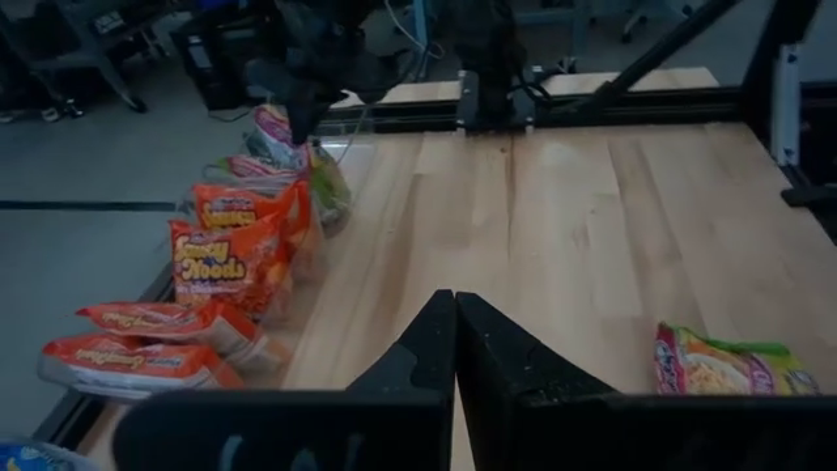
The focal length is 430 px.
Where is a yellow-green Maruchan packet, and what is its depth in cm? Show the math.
Pixel: (704, 365)
Opposite edges: (655, 358), (799, 363)
Size in pixels = √((799 − 655)² + (363 − 358)²) = 144 px
True size ≈ 11.3 cm
Depth = focal length × true size ÷ size in pixels = 430 × 11.3 ÷ 144 = 33.7 cm
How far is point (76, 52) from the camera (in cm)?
309.9
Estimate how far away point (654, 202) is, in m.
0.52
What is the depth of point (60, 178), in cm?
253.0
